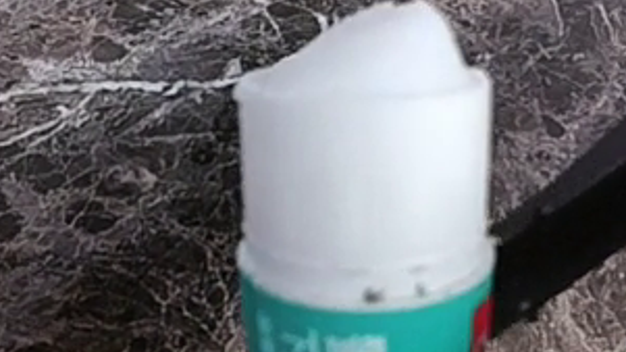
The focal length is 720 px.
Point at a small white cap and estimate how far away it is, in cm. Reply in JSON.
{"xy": [367, 128], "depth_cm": 5.1}
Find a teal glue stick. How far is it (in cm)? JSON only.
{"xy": [367, 253], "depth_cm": 5.4}
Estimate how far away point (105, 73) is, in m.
0.293
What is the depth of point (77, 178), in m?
0.266
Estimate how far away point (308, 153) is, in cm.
5.3
